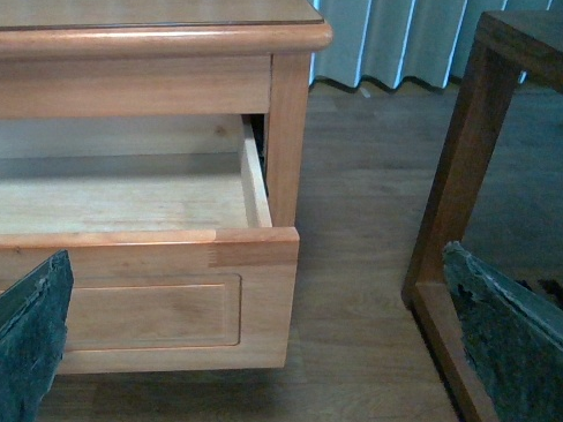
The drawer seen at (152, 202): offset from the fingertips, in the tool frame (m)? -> 0.077 left, 0.228 down and 0.341 forward
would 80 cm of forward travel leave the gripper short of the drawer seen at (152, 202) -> no
